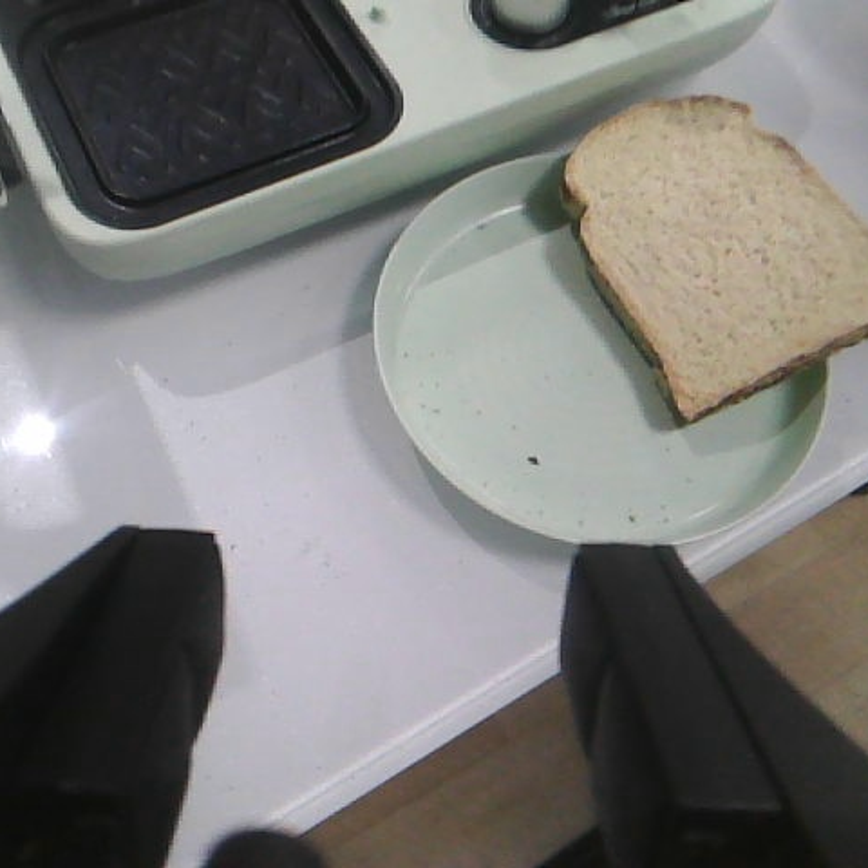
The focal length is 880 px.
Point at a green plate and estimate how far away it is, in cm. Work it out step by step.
Pixel: (518, 384)
Endpoints: (400, 237), (748, 510)
Span in pixels = sqrt((748 - 400)**2 + (510 - 237)**2) = 442 px
Physical span ~ 18.0 cm
Distance = focal length * physical span / span in pixels = 880 * 18.0 / 442 = 35.8 cm
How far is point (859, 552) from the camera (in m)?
1.272
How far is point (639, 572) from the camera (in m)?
0.105
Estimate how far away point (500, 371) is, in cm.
37.5
